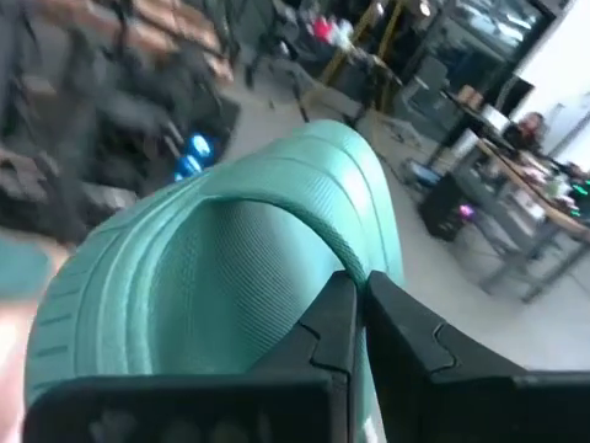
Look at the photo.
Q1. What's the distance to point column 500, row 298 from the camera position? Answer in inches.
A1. around 122.3 in

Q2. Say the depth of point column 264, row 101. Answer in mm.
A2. around 4021 mm

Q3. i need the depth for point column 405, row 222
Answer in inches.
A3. around 133.6 in

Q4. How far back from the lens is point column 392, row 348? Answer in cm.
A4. around 7.7 cm

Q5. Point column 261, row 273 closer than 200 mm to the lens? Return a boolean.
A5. true

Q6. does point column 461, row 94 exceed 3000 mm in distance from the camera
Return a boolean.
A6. true

